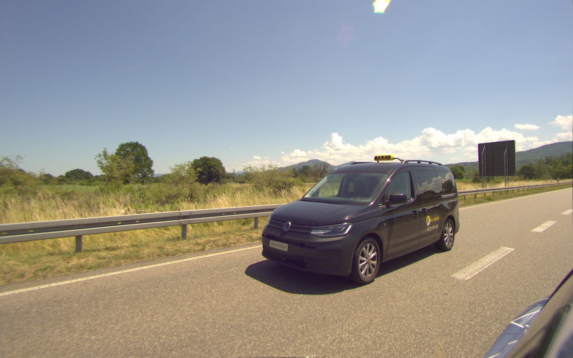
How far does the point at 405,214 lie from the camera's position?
4.92 metres

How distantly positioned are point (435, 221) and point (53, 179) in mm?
31326

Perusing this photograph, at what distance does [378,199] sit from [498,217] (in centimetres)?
893

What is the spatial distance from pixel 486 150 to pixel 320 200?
3412cm

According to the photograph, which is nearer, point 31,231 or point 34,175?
point 31,231

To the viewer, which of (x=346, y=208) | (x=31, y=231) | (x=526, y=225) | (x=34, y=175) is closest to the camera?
(x=346, y=208)

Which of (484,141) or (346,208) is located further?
(484,141)

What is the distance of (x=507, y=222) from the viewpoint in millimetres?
9684

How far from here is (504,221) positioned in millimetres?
9906

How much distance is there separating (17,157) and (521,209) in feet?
130

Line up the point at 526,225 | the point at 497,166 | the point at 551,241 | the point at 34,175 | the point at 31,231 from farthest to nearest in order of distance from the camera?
1. the point at 497,166
2. the point at 34,175
3. the point at 526,225
4. the point at 551,241
5. the point at 31,231

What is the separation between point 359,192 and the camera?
6.39 metres

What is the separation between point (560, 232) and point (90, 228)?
36.9ft

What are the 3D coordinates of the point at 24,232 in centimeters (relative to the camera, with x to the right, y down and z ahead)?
(-433, 92, 496)

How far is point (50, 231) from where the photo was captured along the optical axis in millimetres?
5129

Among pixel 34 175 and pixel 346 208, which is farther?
pixel 34 175

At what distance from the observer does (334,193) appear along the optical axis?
18.9 ft

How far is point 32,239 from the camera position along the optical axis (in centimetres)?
496

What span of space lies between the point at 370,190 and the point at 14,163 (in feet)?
114

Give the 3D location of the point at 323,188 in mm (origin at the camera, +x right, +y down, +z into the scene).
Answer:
(824, 243, 5917)

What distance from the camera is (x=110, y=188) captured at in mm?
34922

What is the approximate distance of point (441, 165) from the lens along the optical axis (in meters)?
6.13

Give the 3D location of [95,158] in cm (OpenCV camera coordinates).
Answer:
(-2343, -203, 3701)
